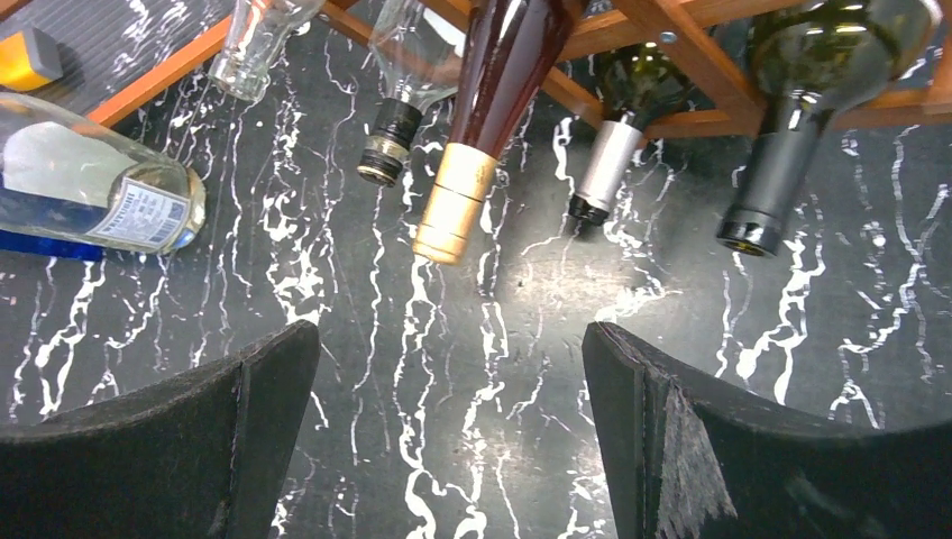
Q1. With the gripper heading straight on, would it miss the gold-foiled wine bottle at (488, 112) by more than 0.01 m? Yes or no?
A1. Yes.

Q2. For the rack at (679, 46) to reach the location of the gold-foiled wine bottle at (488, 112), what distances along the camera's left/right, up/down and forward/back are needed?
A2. 0.094 m to the left, 0.029 m down, 0.012 m forward.

